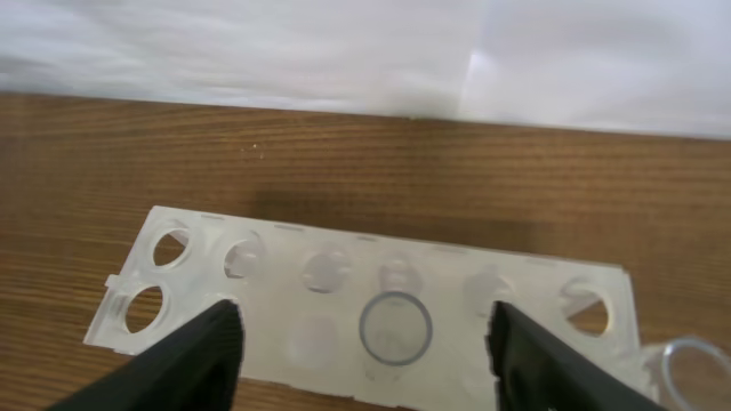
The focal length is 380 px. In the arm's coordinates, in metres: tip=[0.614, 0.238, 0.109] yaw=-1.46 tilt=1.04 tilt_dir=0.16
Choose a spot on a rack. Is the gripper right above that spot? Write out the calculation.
Rack: at (286, 331)
Where the gripper would land: (371, 345)
Error right in the picture ≈ -0.030 m
Error up in the picture ≈ 0.004 m
Picture right, in the arm's axes = (cos(yaw), sin(yaw)) = (cos(-1.46), sin(-1.46)) = (0.111, -0.994)
Picture up, in the arm's axes = (-sin(yaw), cos(yaw)) = (0.994, 0.111)
Move = error right × picture right + error up × picture up = -0.030 × (0.111, -0.994) + 0.004 × (0.994, 0.111) = (0.001, 0.030) m
Goal = tip + move = (0.614, 0.238) + (0.001, 0.030) = (0.615, 0.268) m
Length of the move = √(0.001² + 0.030²) = 0.030 m
Lined up (within 0.02 m)? 0.030 ≥ 0.02, so no
